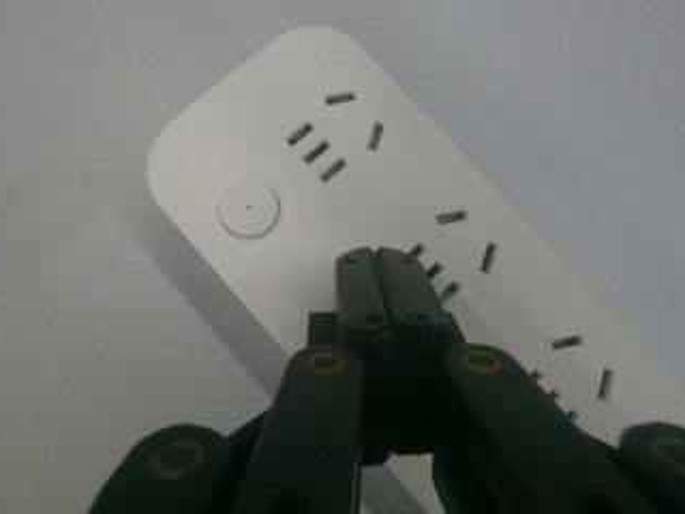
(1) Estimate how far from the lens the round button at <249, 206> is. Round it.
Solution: About 5 inches.
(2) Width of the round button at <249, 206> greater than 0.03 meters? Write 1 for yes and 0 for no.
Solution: 0
